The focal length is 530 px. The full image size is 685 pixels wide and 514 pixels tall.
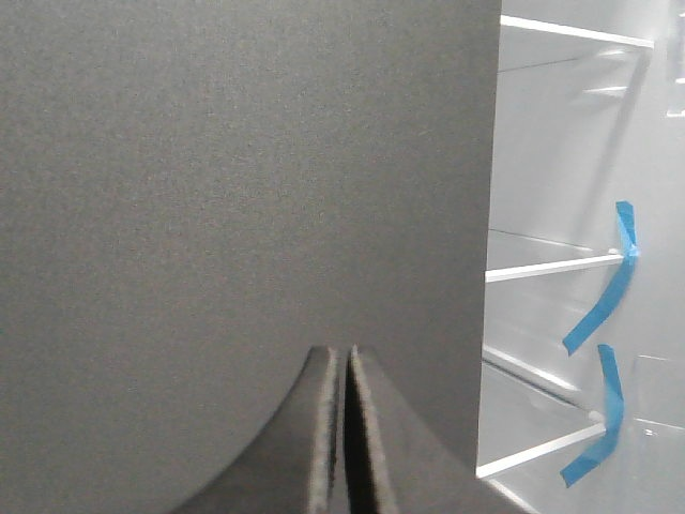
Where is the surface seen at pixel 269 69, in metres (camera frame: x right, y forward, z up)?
(-0.044, 0.313, 0.098)

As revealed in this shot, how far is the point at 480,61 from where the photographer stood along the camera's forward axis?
38.0cm

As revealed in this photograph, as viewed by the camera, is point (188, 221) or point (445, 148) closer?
point (188, 221)

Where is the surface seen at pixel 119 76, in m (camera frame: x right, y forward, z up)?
(-0.116, 0.275, 0.082)

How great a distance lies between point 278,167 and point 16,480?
0.735 feet

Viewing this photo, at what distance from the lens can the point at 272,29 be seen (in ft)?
1.025

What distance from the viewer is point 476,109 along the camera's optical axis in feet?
1.265

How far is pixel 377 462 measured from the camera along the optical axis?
0.072 metres

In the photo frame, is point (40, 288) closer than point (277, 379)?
Yes

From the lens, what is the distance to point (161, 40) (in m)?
0.283

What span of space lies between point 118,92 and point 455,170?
228 mm

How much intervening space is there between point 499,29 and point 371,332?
236mm

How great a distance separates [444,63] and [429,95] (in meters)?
0.025

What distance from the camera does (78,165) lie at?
0.889 feet

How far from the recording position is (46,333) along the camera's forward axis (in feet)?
0.912

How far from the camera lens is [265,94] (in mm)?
314

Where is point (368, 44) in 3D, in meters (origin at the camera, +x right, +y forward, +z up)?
(0.016, 0.341, 0.123)

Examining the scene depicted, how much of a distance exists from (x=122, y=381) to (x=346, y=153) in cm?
19.1

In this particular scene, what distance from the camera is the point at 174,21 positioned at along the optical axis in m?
0.286

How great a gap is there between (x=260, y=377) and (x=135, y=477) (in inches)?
3.54
